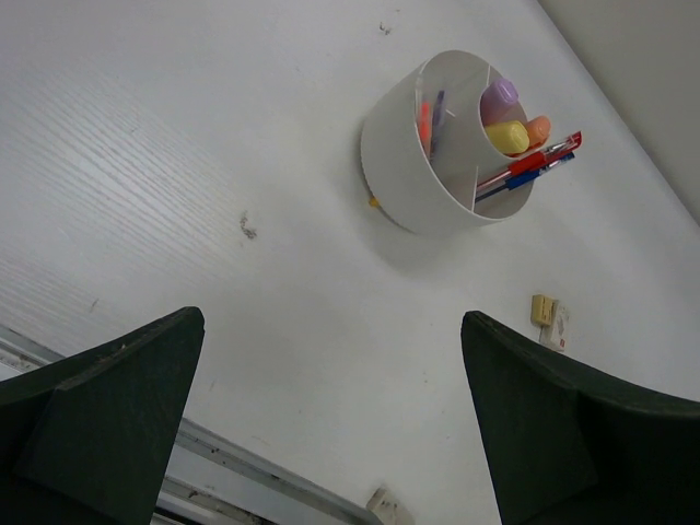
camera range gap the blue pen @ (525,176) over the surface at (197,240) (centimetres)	6.1
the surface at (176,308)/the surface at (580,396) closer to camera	surface at (580,396)
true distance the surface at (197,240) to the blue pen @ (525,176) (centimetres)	27.9
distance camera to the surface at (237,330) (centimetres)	31.6
